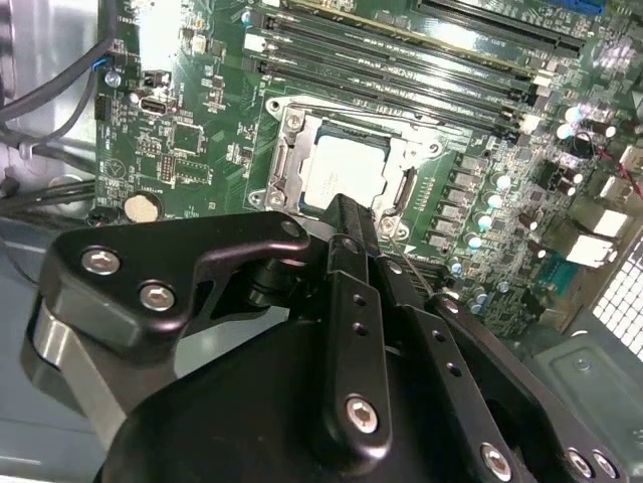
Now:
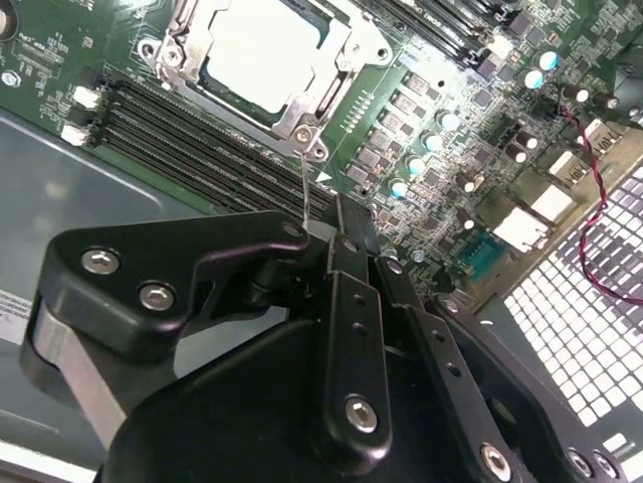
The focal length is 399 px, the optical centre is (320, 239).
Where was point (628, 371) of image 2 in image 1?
out of view
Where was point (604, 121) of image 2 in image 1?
[635, 145]
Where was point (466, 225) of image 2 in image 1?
[539, 255]
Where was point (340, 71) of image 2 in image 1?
[404, 171]
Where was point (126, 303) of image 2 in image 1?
on the gripper
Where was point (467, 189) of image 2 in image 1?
[532, 228]
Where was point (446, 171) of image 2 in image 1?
[509, 216]
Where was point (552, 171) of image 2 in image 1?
[601, 195]
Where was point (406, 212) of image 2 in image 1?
[484, 256]
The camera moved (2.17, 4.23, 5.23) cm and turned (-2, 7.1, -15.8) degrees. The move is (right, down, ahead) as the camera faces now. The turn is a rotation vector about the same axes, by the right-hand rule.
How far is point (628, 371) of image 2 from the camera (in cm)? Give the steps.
Same point in image 1: out of view, so can't triangulate
Depth by eye ≈ 14.0 cm
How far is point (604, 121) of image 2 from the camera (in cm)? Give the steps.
Same point in image 1: (635, 145)
Lens distortion: small
Corrected for the turn = (635, 145) rotated by (2, -7.1, 15.8) degrees = (577, 215)
Disparity in y = 215 - 121 = 94 px
Pixels from centre = 215 - 239 = -24 px
Depth = (focal length × move down - pixels from centre × move ahead) / disparity = (399 × 4.23 - (-24) × 5.23) / 94 = (1687.77 - (-125.52)) / 94 = 1813.29 / 94 = 19.3 cm
